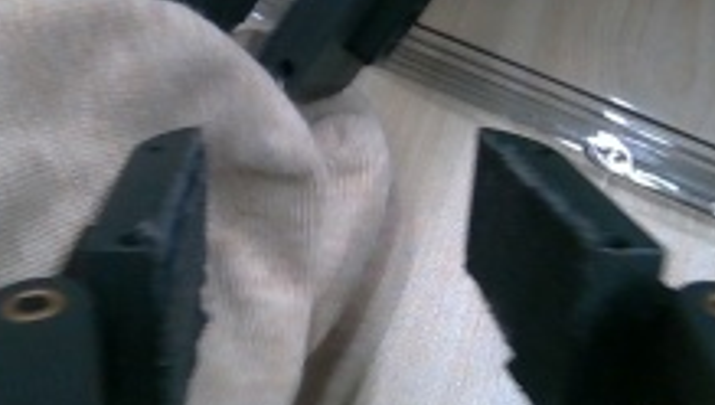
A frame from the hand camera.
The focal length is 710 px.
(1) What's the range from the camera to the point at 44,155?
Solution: It's 0.083 meters away.
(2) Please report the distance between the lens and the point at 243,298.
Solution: Around 0.095 meters.
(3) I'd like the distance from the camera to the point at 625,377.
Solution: 0.077 meters.
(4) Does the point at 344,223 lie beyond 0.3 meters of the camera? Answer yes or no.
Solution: no
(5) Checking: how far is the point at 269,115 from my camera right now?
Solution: Somewhere near 0.091 meters.
